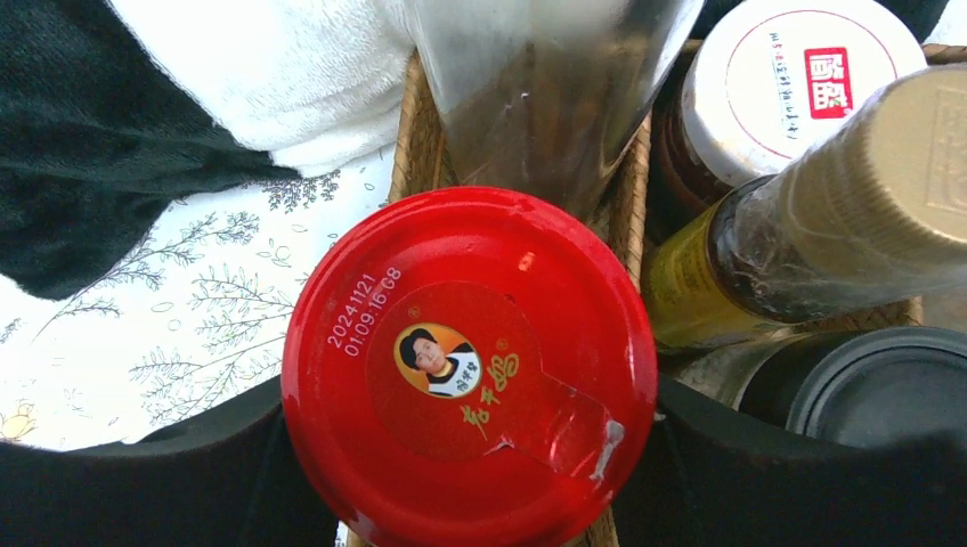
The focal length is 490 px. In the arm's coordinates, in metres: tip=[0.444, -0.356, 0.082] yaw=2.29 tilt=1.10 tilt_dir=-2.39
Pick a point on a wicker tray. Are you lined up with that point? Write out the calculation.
Wicker tray: at (416, 148)
Going straight down, the gripper lands at: (478, 340)
Gap right in the picture ≈ -0.025 m
Gap up in the picture ≈ 0.074 m
Picture right, in the arm's axes = (cos(yaw), sin(yaw)) = (cos(2.29), sin(2.29)) = (-0.659, 0.752)
Picture up, in the arm's axes = (-sin(yaw), cos(yaw)) = (-0.752, -0.659)
Move = gap right × picture right + gap up × picture up = -0.025 × (-0.659, 0.752) + 0.074 × (-0.752, -0.659) = (-0.039, -0.068) m
Goal = tip + move = (0.444, -0.356) + (-0.039, -0.068) = (0.405, -0.424) m
Distance to move = √((-0.039)² + (-0.068)²) = 0.078 m
Lined up (within 0.02 m)? 0.078 ≥ 0.02, so no
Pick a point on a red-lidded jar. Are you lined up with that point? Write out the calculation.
Red-lidded jar: at (468, 365)
Going straight down, the gripper lands at: (478, 340)
Gap right in the picture ≈ 0.003 m
Gap up in the picture ≈ -0.010 m
Picture right, in the arm's axes = (cos(yaw), sin(yaw)) = (cos(2.29), sin(2.29)) = (-0.659, 0.752)
Picture up, in the arm's axes = (-sin(yaw), cos(yaw)) = (-0.752, -0.659)
Move = gap right × picture right + gap up × picture up = 0.003 × (-0.659, 0.752) + (-0.010) × (-0.752, -0.659) = (0.006, 0.009) m
Goal = tip + move = (0.444, -0.356) + (0.006, 0.009) = (0.450, -0.347) m
Distance to move = √(0.006² + 0.009²) = 0.011 m
Lined up (within 0.02 m)? 0.011 < 0.02, so yes
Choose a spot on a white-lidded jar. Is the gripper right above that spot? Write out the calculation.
White-lidded jar: at (798, 80)
Going straight down, the gripper lands at: (478, 340)
Gap right in the picture ≈ 0.088 m
Gap up in the picture ≈ 0.067 m
Picture right, in the arm's axes = (cos(yaw), sin(yaw)) = (cos(2.29), sin(2.29)) = (-0.659, 0.752)
Picture up, in the arm's axes = (-sin(yaw), cos(yaw)) = (-0.752, -0.659)
Move = gap right × picture right + gap up × picture up = 0.088 × (-0.659, 0.752) + 0.067 × (-0.752, -0.659) = (-0.108, 0.022) m
Goal = tip + move = (0.444, -0.356) + (-0.108, 0.022) = (0.336, -0.334) m
Distance to move = √((-0.108)² + 0.022²) = 0.110 m
Lined up (within 0.02 m)? 0.110 ≥ 0.02, so no
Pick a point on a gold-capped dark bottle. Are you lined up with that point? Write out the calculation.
Gold-capped dark bottle: at (843, 217)
Going straight down, the gripper lands at: (478, 340)
Gap right in the picture ≈ 0.062 m
Gap up in the picture ≈ 0.012 m
Picture right, in the arm's axes = (cos(yaw), sin(yaw)) = (cos(2.29), sin(2.29)) = (-0.659, 0.752)
Picture up, in the arm's axes = (-sin(yaw), cos(yaw)) = (-0.752, -0.659)
Move = gap right × picture right + gap up × picture up = 0.062 × (-0.659, 0.752) + 0.012 × (-0.752, -0.659) = (-0.050, 0.039) m
Goal = tip + move = (0.444, -0.356) + (-0.050, 0.039) = (0.394, -0.317) m
Distance to move = √((-0.050)² + 0.039²) = 0.063 m
Lined up (within 0.02 m)? 0.063 ≥ 0.02, so no
